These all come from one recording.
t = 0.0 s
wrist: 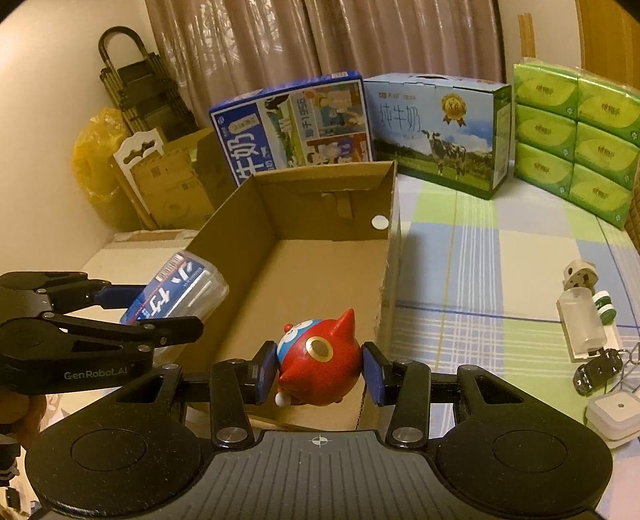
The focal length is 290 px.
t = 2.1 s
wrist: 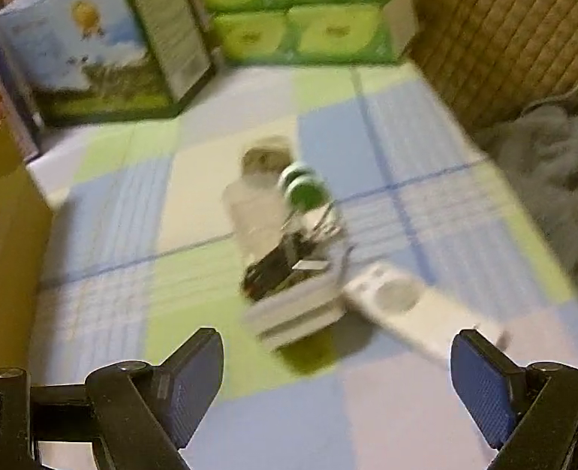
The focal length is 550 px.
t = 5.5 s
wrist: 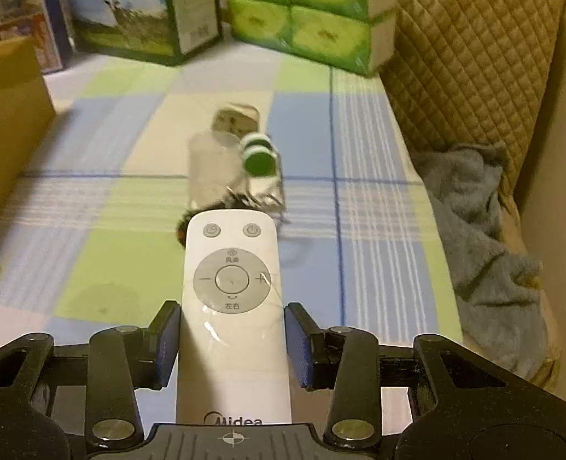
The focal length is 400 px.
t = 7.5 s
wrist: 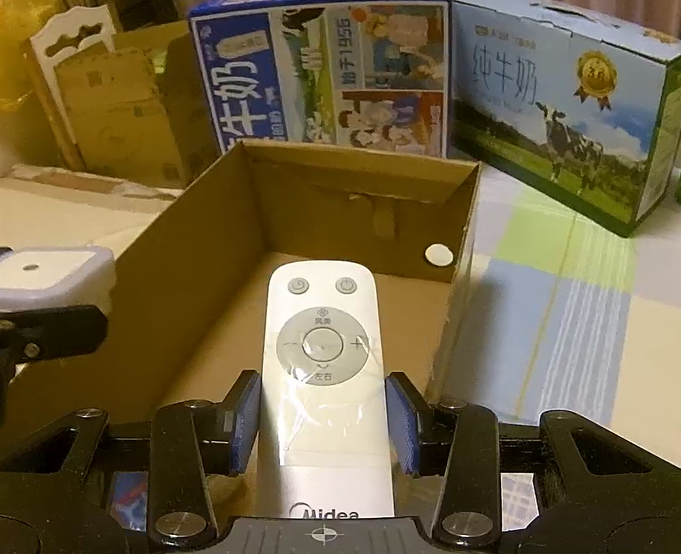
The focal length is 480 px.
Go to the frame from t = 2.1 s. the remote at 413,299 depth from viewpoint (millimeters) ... 368
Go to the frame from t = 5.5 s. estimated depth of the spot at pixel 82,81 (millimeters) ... 565
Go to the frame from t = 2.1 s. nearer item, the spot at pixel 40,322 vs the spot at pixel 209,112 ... spot at pixel 40,322
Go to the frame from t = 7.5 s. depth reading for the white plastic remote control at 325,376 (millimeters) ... 146
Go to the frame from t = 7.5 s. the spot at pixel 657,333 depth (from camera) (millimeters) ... 372
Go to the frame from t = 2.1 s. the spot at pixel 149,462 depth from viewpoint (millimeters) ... 68
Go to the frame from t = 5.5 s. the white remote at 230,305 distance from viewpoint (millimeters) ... 146
